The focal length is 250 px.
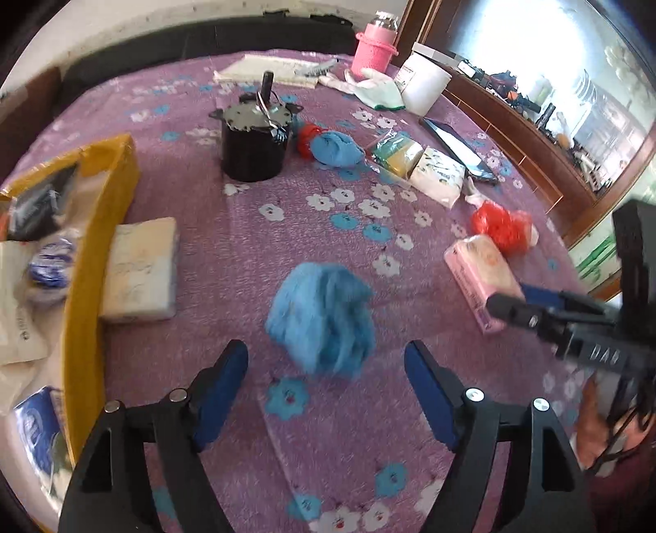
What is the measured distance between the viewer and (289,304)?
0.115 meters

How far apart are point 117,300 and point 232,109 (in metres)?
0.162

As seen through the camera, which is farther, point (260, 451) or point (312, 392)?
point (312, 392)

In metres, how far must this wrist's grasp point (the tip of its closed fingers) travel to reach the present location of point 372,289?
0.050

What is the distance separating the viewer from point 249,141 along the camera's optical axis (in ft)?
0.520

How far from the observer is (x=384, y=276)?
0.169 metres

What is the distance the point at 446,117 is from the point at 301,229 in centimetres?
41.8

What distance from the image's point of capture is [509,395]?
14.0 cm

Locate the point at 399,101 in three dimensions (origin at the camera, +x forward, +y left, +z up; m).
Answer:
(0.319, -0.116, 0.276)

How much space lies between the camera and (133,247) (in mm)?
118

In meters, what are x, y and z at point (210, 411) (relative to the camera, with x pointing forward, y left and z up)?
(0.071, 0.040, -0.047)

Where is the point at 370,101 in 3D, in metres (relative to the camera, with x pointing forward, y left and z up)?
(0.314, -0.067, 0.265)

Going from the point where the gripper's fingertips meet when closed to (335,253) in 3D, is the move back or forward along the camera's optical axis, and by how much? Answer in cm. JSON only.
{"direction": "forward", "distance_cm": 4.0}

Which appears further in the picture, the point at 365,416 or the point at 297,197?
the point at 297,197

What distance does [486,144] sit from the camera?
33.8 centimetres

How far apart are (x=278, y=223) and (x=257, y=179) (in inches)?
2.09

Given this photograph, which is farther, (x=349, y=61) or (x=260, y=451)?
(x=349, y=61)

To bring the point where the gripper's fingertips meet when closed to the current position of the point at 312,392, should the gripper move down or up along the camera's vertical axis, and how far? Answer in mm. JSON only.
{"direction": "down", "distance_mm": 26}

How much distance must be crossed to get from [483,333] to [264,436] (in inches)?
6.54

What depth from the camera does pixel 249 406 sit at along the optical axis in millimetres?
111

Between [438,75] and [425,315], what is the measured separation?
1.294 feet

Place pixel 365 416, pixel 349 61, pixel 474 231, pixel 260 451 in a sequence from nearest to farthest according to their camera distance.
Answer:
pixel 260 451 → pixel 365 416 → pixel 474 231 → pixel 349 61

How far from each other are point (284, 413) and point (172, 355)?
0.068 meters

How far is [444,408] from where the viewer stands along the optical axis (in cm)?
7.0

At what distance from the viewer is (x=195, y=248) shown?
14.9 centimetres

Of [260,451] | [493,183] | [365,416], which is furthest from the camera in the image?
[493,183]

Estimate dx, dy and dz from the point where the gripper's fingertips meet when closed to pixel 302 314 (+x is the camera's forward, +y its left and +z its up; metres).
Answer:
(-0.020, 0.010, 0.018)
